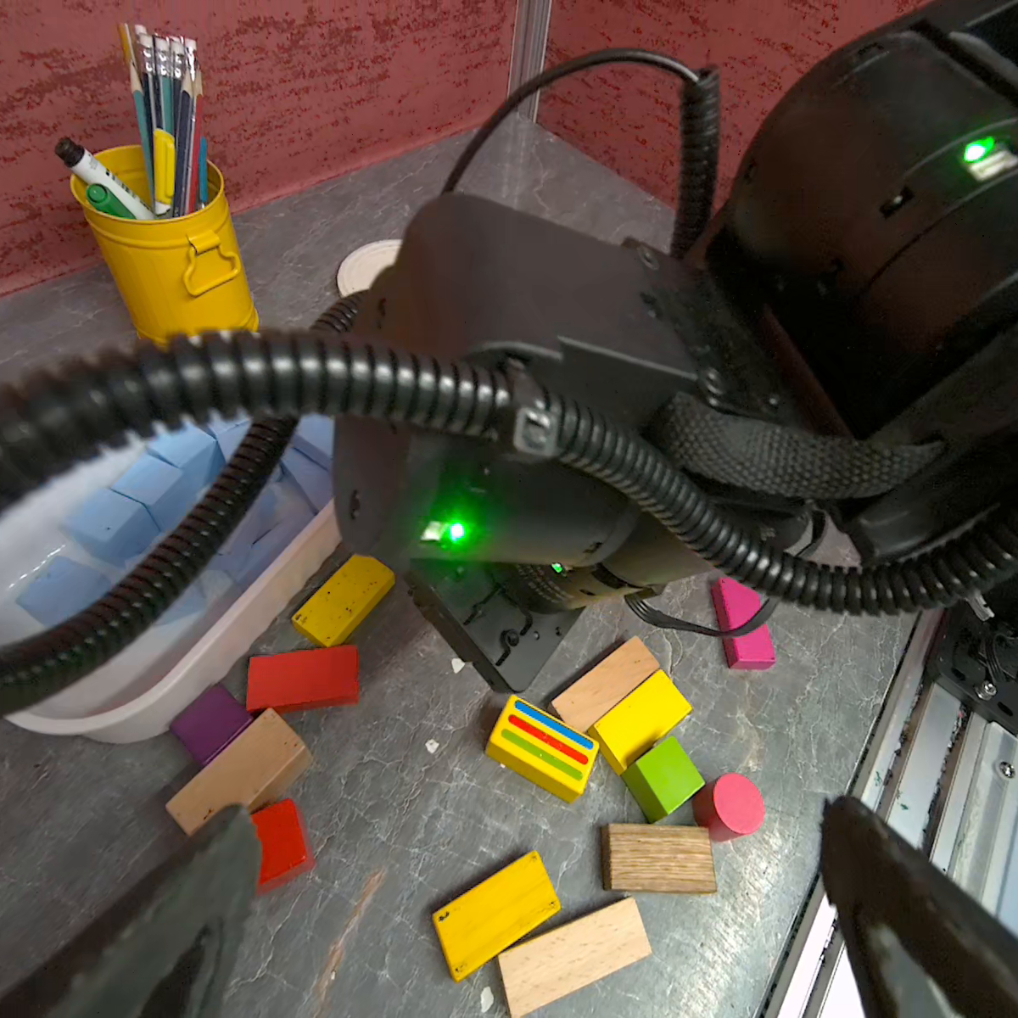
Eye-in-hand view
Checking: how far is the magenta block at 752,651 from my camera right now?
Depth: 15.3 inches.
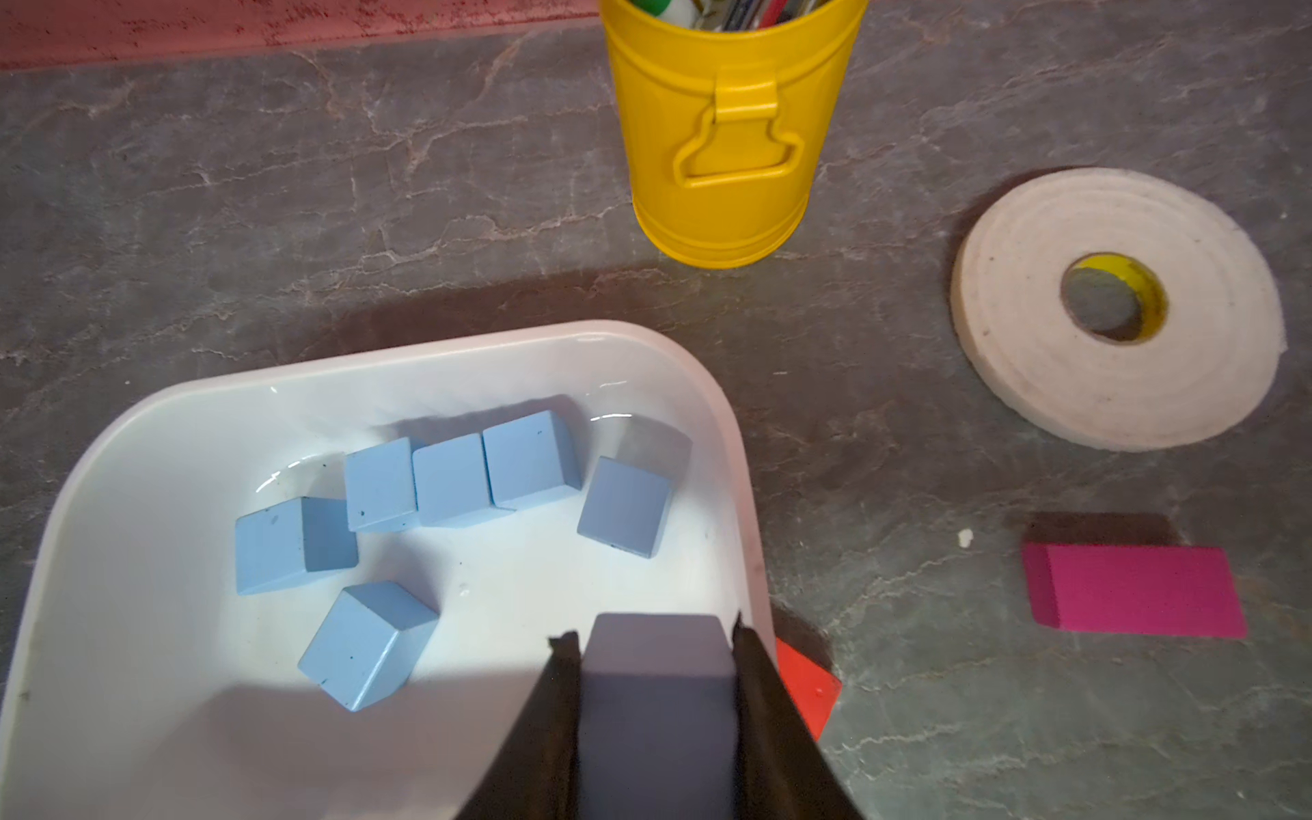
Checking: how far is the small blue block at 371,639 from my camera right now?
Depth: 6.8 inches.
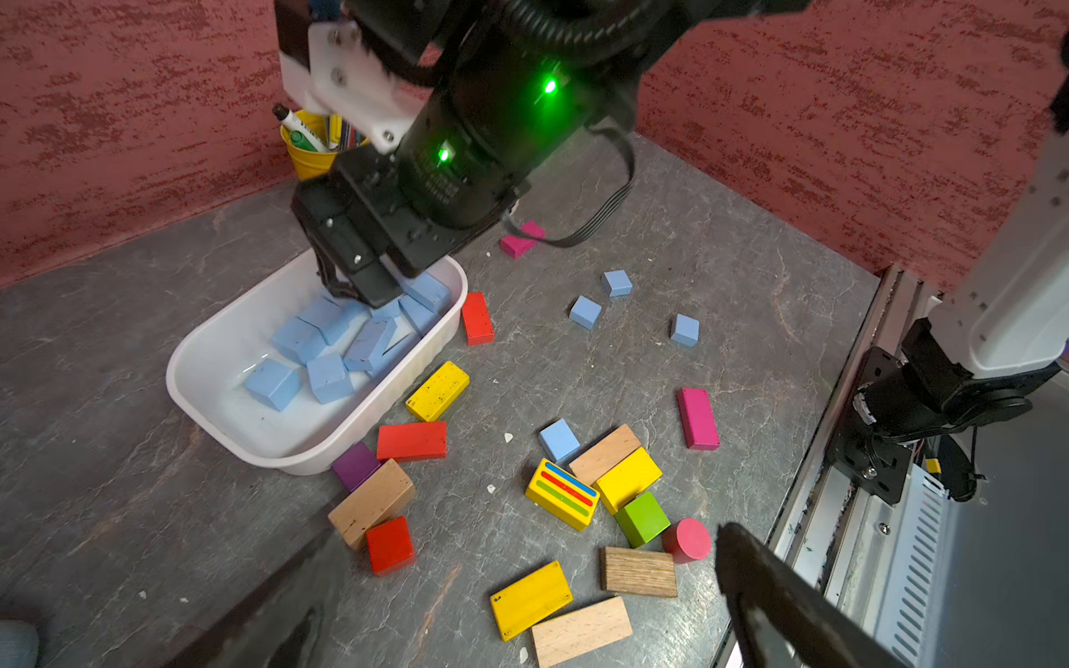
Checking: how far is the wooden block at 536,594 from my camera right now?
Depth: 11.4 inches.
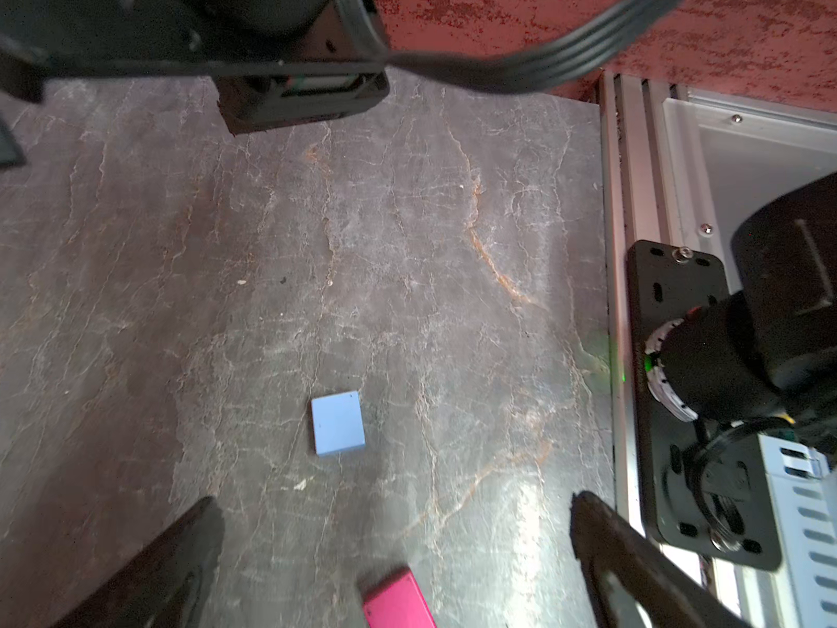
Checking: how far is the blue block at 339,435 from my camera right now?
Depth: 8.1 inches.
